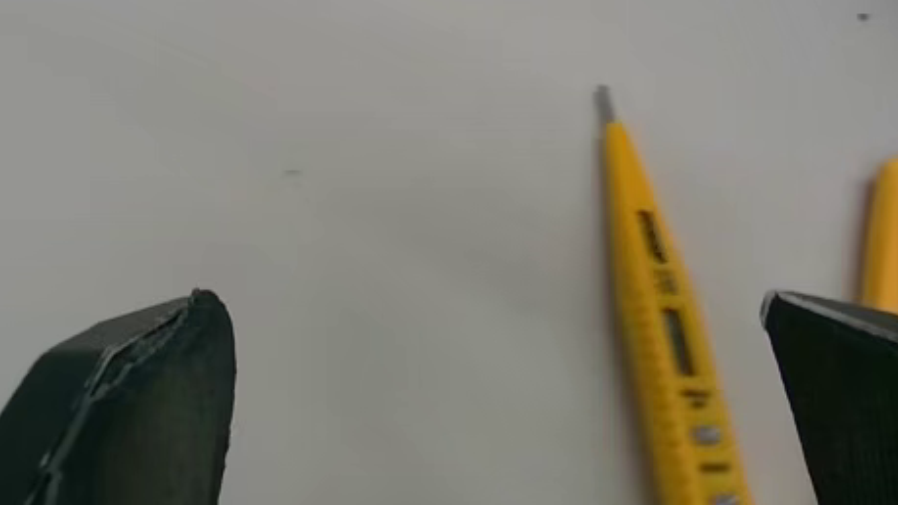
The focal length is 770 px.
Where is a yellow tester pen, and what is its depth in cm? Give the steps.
Location: (703, 492)
Edge pixels: (622, 331), (699, 310)
Apparent size = sqrt((699 - 622)^2 + (331 - 310)^2) = 80 px
Physical size ≈ 1.7 cm
Depth = focal length * physical size / apparent size = 770 * 1.7 / 80 = 16.4 cm
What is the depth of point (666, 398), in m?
0.159
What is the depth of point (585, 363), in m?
0.171
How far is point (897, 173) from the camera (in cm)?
18.9
